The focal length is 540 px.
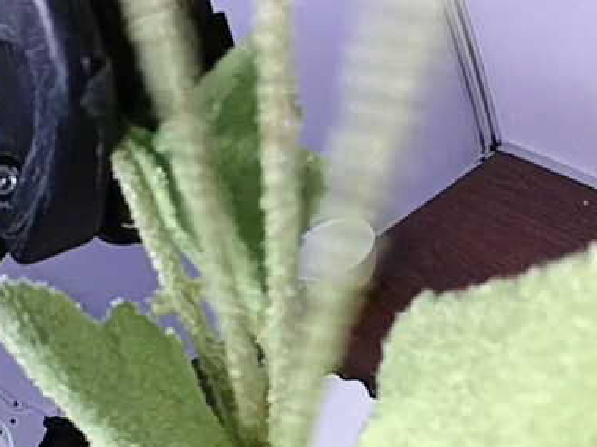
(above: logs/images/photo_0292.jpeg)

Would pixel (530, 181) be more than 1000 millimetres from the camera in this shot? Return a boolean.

false

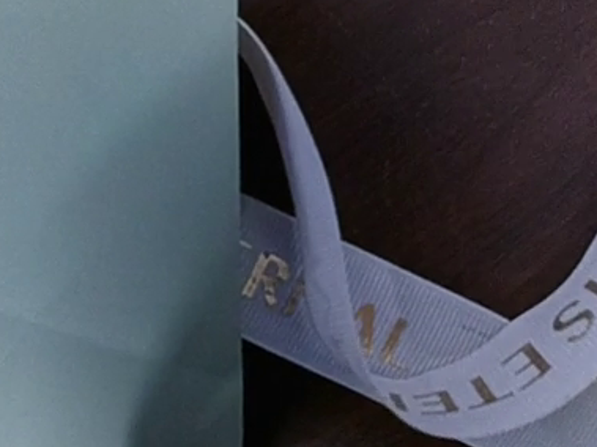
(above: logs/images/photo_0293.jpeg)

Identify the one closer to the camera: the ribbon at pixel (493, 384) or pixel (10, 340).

ribbon at pixel (493, 384)

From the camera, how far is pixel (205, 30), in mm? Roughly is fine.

99

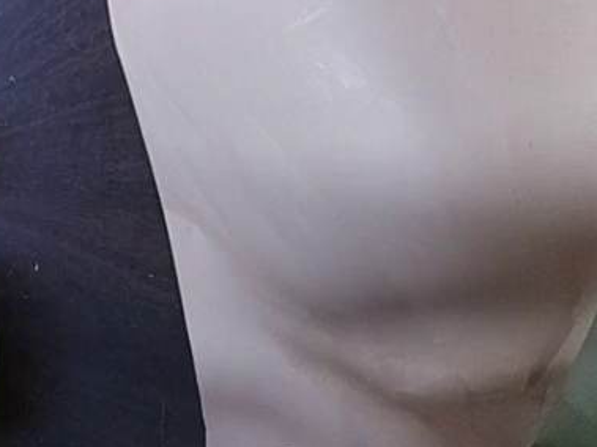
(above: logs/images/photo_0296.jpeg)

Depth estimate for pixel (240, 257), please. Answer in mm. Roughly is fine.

167

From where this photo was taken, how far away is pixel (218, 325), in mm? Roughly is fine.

170

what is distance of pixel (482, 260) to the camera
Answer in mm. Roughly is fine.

117

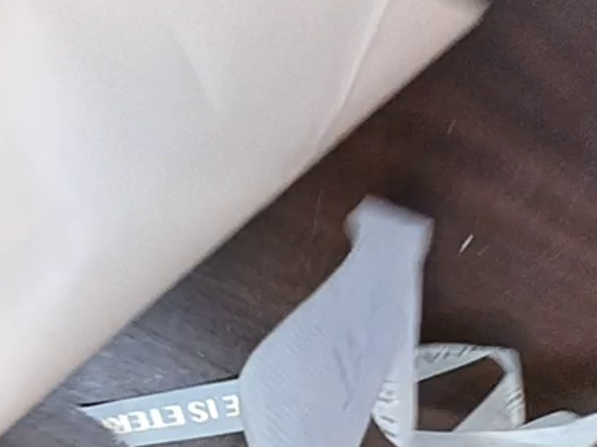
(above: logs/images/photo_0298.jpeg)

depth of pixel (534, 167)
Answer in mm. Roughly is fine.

252

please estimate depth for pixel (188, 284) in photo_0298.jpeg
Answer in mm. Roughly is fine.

243

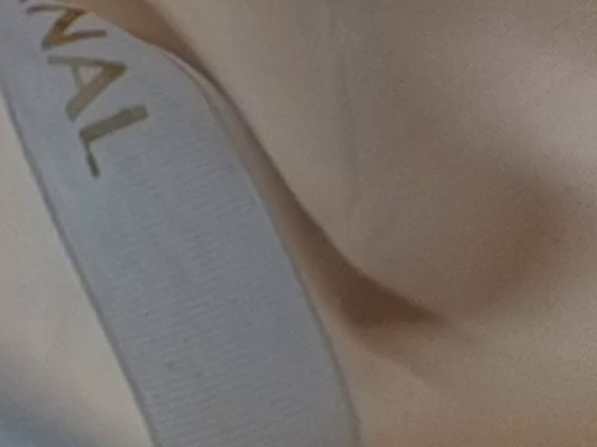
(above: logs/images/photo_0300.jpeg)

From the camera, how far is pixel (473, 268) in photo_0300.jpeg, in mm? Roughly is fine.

89

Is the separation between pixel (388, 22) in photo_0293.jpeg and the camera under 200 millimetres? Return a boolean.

true

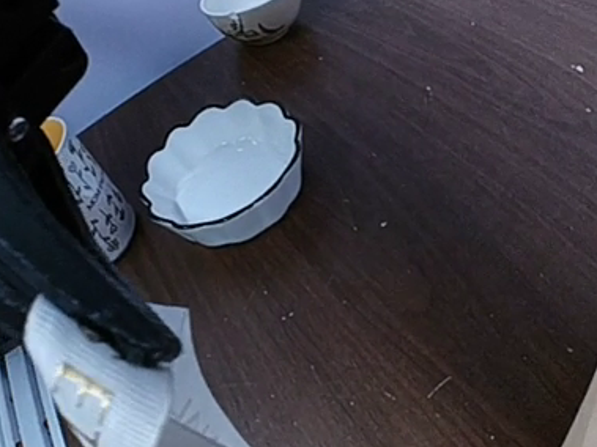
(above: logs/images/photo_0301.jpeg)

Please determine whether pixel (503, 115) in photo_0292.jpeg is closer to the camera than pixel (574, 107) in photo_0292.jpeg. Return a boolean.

false

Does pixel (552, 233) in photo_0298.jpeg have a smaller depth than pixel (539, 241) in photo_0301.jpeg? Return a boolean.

true

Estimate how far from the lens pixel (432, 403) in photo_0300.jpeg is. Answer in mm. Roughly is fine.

94

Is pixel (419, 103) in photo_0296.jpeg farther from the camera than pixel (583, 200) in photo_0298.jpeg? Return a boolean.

false

